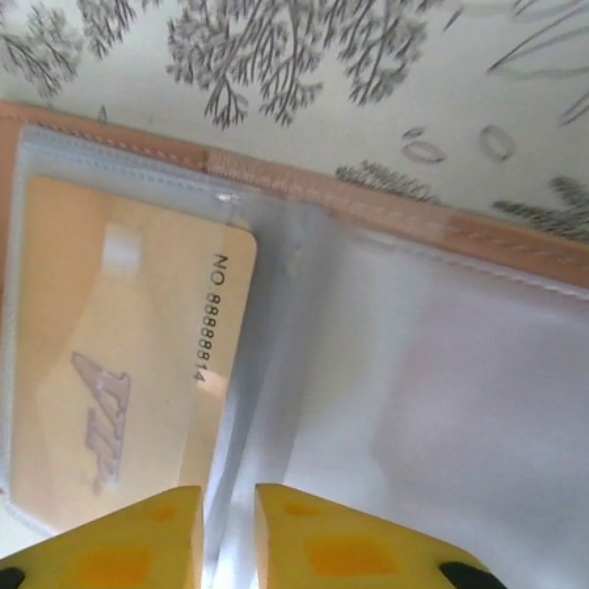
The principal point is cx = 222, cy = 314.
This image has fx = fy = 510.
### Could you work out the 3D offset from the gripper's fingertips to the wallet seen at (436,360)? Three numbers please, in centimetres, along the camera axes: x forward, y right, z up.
-0.6, 3.5, 2.8

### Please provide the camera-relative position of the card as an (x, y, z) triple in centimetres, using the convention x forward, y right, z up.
10.1, -1.8, 0.5

